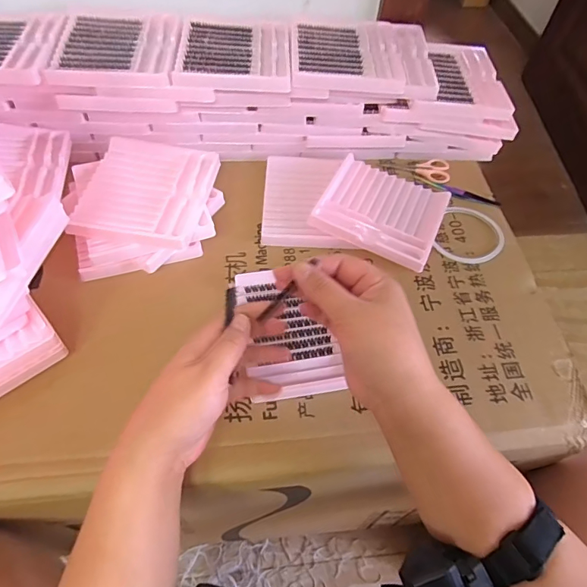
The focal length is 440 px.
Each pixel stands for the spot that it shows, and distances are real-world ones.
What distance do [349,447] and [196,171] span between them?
343 millimetres

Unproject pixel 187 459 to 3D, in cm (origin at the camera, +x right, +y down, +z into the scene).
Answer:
(-7.8, 12.3, 32.5)

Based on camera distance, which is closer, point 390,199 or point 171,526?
point 171,526

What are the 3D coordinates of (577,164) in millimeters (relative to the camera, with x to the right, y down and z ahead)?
(1006, -458, 1560)

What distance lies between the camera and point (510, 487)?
30.1cm

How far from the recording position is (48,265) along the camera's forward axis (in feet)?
1.585

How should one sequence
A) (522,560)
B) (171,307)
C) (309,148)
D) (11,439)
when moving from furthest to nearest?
(309,148) > (171,307) > (11,439) > (522,560)

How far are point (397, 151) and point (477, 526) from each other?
1.533 ft

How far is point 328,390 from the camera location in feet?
1.378

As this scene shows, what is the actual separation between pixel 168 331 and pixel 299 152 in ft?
0.995

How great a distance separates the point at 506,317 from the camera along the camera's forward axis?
1.554ft

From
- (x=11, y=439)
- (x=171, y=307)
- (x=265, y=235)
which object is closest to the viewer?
(x=11, y=439)

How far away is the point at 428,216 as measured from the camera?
0.539 metres

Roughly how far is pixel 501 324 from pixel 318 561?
0.593 m

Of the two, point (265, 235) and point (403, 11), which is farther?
point (403, 11)

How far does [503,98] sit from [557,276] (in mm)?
901

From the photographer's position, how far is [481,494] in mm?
290

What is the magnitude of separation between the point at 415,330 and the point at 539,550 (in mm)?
159

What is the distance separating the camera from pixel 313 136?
22.79 inches

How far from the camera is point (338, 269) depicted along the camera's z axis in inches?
14.07

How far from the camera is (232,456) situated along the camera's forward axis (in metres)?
0.386

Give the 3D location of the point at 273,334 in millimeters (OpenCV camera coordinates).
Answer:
(-18, 37, 399)

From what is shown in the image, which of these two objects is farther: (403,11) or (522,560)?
(403,11)
